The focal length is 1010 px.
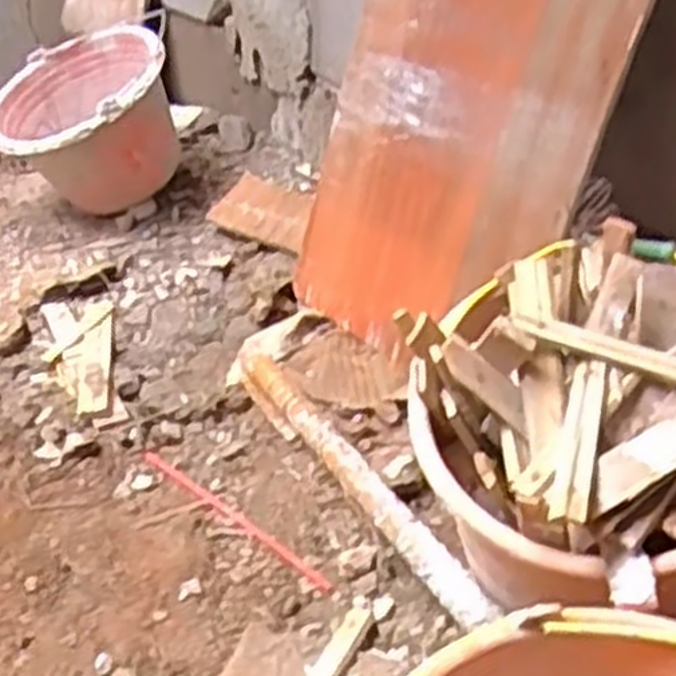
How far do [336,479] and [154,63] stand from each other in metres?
0.597

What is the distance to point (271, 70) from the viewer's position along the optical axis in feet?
4.772

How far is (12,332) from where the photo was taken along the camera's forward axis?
1.177 m

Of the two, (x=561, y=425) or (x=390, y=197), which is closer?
(x=561, y=425)

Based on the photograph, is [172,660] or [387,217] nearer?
[172,660]

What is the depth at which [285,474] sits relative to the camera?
1063mm

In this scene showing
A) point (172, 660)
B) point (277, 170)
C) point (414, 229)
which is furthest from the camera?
point (277, 170)

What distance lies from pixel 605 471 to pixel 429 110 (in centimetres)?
48.2

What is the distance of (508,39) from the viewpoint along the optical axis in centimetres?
95.3

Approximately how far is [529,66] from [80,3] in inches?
40.84

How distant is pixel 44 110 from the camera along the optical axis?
1449 millimetres

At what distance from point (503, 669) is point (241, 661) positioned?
30.3 cm

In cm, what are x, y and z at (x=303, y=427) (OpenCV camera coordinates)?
(-3.7, 9.3, 106.3)

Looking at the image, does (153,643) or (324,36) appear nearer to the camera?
(153,643)

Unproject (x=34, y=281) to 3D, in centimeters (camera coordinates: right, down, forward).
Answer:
(-37.7, -7.0, 123.8)

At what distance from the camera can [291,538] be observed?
0.995 m

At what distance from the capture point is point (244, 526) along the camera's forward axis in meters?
1.001

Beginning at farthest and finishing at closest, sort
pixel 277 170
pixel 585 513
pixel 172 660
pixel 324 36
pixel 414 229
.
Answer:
pixel 277 170
pixel 324 36
pixel 414 229
pixel 172 660
pixel 585 513

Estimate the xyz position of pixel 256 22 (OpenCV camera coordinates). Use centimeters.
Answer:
(-11.7, -45.2, 142.2)

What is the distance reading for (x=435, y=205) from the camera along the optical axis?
1065 mm

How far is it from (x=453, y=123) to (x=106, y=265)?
1.665 feet

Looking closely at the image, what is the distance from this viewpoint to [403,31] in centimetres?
104.5

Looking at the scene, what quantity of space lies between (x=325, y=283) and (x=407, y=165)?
0.191 metres
